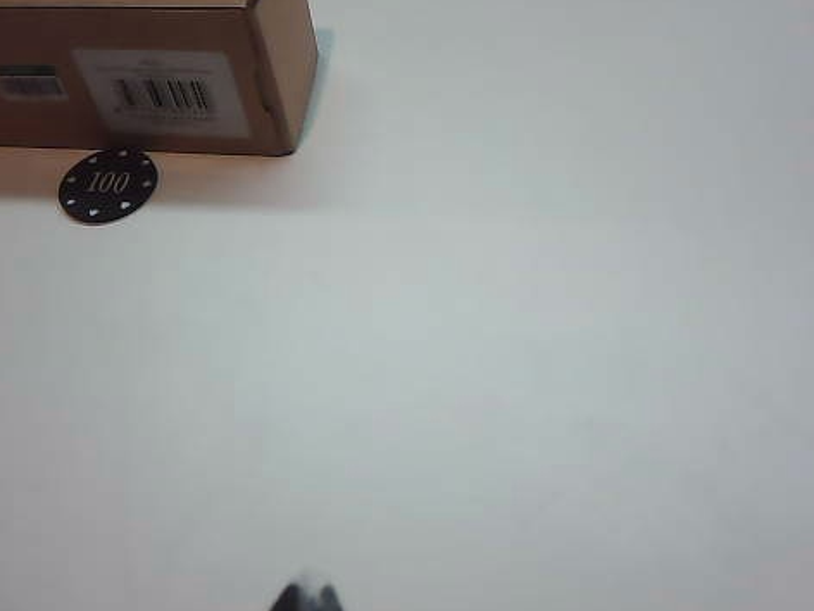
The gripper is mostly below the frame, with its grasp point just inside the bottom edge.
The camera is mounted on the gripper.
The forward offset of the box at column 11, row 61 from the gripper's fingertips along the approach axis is 23.2cm.
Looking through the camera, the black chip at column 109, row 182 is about 31.5cm away.
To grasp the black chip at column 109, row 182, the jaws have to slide left.
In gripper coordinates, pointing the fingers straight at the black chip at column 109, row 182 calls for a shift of 10.5cm to the left and 4.9cm down.
